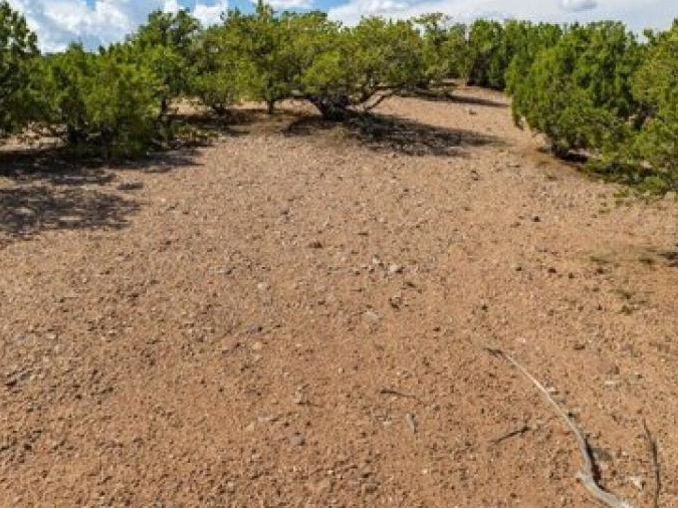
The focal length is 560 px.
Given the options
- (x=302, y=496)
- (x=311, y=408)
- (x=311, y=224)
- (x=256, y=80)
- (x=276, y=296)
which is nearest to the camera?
(x=302, y=496)

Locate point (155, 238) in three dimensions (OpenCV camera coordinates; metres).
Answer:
(-3.12, -0.30, 9.47)

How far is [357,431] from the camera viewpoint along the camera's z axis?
18.5 ft

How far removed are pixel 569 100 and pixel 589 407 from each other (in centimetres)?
1066

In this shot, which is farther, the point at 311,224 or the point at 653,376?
the point at 311,224

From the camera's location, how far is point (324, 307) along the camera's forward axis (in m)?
7.71

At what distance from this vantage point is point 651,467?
5.53 metres

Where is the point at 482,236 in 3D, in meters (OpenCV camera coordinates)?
(2.61, -0.36, 10.33)

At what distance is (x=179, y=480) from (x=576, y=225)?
903cm

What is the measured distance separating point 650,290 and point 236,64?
1478 cm

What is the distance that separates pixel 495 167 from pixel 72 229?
33.9 feet

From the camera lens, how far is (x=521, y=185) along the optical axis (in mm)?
13388

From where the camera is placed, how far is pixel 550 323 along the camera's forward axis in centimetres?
771

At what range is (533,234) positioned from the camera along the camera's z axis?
34.7 ft

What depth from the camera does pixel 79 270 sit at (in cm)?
818

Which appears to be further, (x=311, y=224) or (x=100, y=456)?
(x=311, y=224)

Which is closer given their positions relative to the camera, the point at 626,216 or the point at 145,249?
the point at 145,249

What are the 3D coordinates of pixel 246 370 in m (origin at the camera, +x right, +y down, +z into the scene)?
(-1.03, 1.27, 6.40)

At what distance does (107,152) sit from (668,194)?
46.4ft

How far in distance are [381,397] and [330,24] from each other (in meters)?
15.4

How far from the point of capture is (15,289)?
7.56 metres

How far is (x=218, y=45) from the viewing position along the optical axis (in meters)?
20.6

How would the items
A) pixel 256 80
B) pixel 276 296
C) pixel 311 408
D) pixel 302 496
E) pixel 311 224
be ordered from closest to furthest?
pixel 302 496, pixel 311 408, pixel 276 296, pixel 311 224, pixel 256 80
